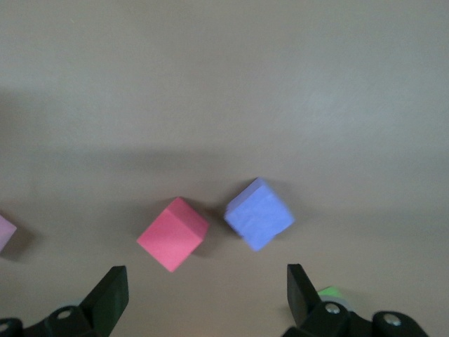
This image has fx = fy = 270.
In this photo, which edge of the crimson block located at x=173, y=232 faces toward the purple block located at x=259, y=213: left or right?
right
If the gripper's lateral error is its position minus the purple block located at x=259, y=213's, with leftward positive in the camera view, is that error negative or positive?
positive
